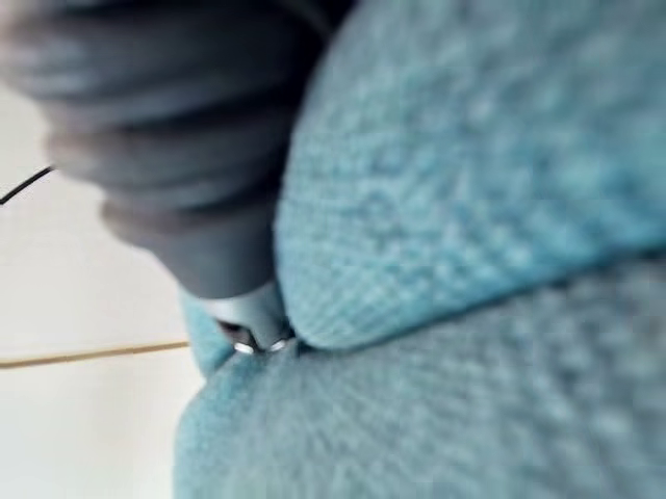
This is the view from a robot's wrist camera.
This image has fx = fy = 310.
(1) depth of point column 444, row 338 relative to point column 593, row 47, how much more
Report lengths in cm. Leave out the unit.
Solution: 5.4
(2) how far away is point column 430, row 355 from the camera in this shot
Report lengths in cm. Leave out the unit.
Solution: 9.9
(3) Depth reading at point column 363, row 192? Report lengths in cm. Leave out the unit.
Solution: 7.1
(4) Less than 4 cm from the camera: is that where point column 177, row 115 is?
Solution: No
